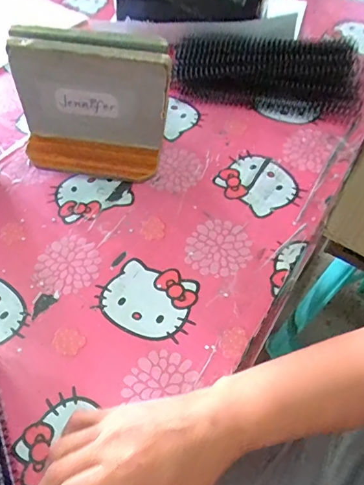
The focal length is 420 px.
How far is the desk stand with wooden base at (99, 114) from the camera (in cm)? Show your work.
Edge pixels: (8, 62), (172, 62)
Real size ~ 16.3 cm
Size in pixels = 172 - 8 = 164 px
Distance from the camera = focal length * real size / size in pixels = 420 * 16.3 / 164 = 41.7 cm
